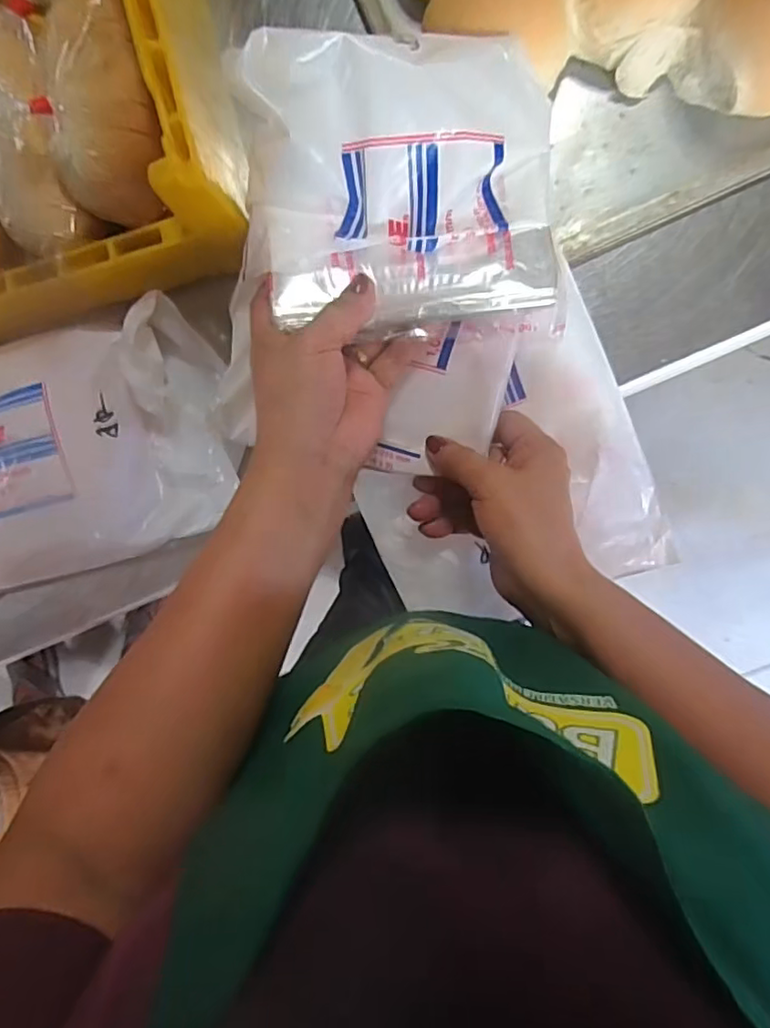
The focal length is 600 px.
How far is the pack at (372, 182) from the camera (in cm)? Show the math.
Endpoints: (247, 182), (550, 180)
True span ≈ 16.5 cm
Apparent span = √((550 − 247)² + (182 − 180)²) = 303 px
Depth = focal length × true span / apparent span = 600 × 16.5 / 303 = 32.7 cm
